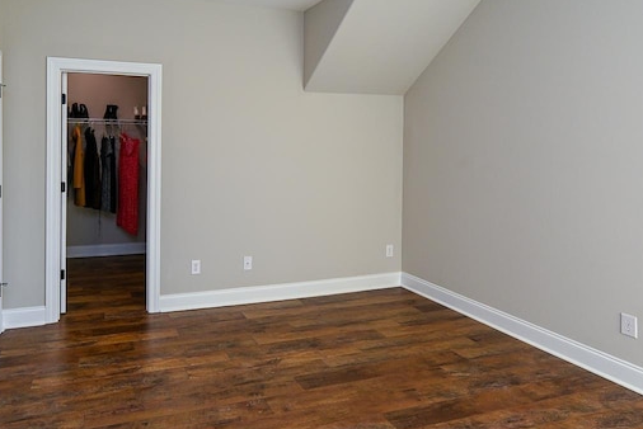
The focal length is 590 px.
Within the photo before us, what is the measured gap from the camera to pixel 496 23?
4.34 m

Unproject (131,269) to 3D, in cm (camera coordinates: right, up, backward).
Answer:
(-210, -61, -663)

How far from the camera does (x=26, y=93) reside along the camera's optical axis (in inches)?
175

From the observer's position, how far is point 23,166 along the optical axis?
4.45 meters

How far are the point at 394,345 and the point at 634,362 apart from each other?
149 centimetres

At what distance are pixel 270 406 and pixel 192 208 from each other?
232cm

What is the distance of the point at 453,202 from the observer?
4940 mm

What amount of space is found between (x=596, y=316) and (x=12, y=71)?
433 cm

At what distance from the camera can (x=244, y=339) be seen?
165 inches

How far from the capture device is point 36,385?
11.0ft

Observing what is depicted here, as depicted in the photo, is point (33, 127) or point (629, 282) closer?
point (629, 282)

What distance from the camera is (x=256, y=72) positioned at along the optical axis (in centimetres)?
509

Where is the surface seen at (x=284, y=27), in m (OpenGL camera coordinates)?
(-0.32, 1.62, -5.15)

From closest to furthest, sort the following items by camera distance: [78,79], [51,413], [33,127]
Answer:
[51,413] < [33,127] < [78,79]

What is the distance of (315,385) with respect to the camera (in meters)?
3.35

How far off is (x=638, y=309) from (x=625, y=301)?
0.09 m

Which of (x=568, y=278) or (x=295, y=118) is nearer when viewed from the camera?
(x=568, y=278)

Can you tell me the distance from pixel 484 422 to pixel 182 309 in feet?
9.43

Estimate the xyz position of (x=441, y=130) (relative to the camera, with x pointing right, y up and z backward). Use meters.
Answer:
(1.04, 0.73, -5.08)

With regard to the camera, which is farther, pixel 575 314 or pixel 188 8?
pixel 188 8

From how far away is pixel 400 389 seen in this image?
10.8ft

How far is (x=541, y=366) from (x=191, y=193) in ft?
9.89

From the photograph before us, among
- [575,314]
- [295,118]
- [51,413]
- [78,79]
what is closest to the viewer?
[51,413]
